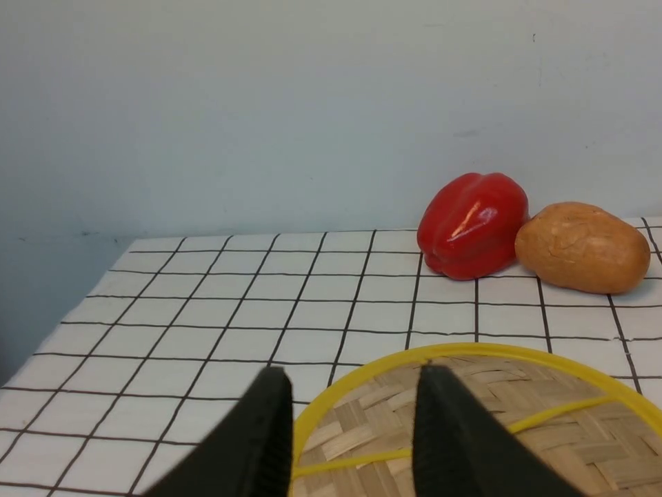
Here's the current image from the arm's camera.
**Question:** So which is further, the spot at (97, 228) or the spot at (591, 404)? Reply in plain English.
**Answer:** Of the two, the spot at (97, 228) and the spot at (591, 404), the farther is the spot at (97, 228).

**Question:** Check if the spot at (509, 456) is closer to camera than the spot at (235, 229). Return a boolean.
**Answer:** True

**Question:** What's the depth of the spot at (443, 332) in this frame? Reply in plain English.
**Answer:** The depth of the spot at (443, 332) is 43.6 cm.

**Question:** How far are the spot at (587, 268) and the spot at (97, 228) from each other? Reply in plain English.
**Answer:** distance from the spot at (587, 268) to the spot at (97, 228) is roughly 46.3 cm

**Question:** Is it the spot at (330, 455) or the spot at (587, 268) that's closer to the camera? Reply in plain English.
**Answer:** Of the spot at (330, 455) and the spot at (587, 268), the lower depth value goes to the spot at (330, 455).

**Question:** Report the point-to-point distance between the spot at (330, 455) and the spot at (591, 404). Reply in plain English.
**Answer:** Straight-line distance, the spot at (330, 455) to the spot at (591, 404): 14.3 cm.

**Question:** The spot at (509, 456) and the spot at (235, 229): distance? Reply in plain English.
**Answer:** A straight line from the spot at (509, 456) to the spot at (235, 229) would be 54.8 cm long.

